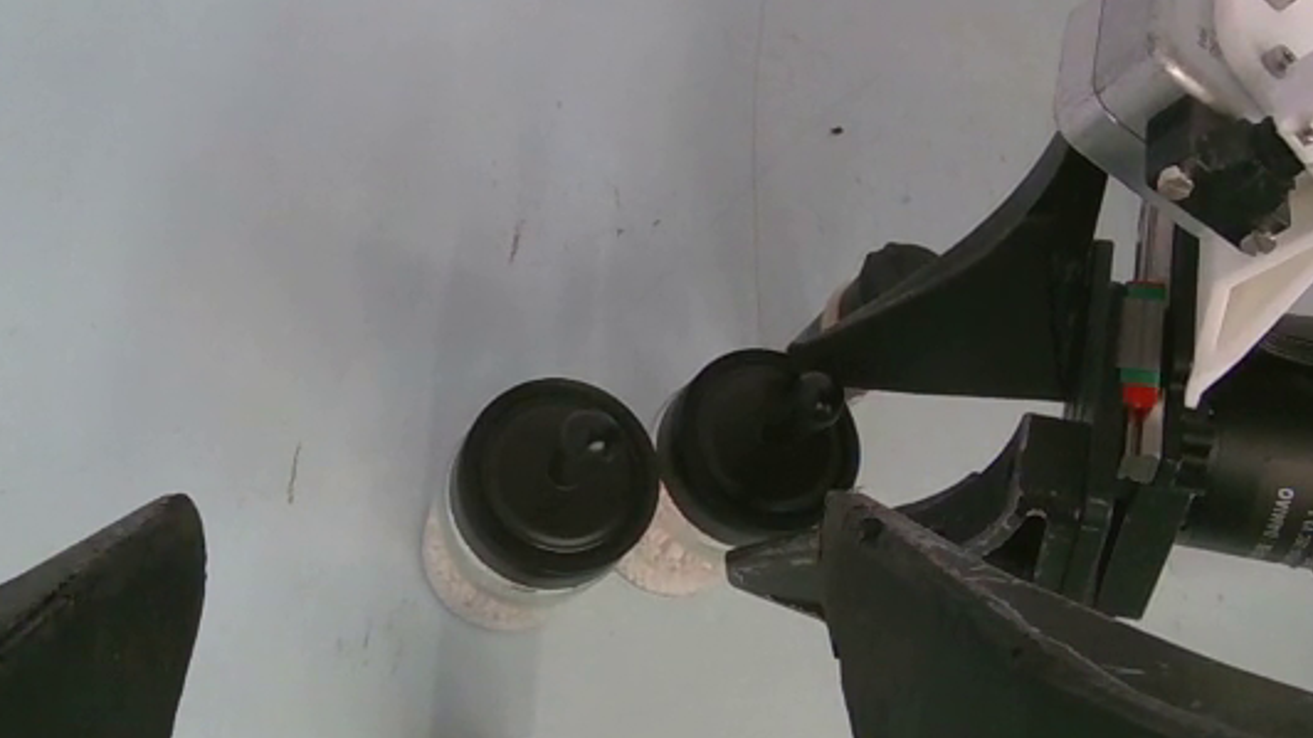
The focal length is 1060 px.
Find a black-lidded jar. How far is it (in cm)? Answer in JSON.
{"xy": [541, 512], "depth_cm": 31.2}
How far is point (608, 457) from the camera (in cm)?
32.1
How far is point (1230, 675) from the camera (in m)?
0.085
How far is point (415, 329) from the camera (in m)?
0.446
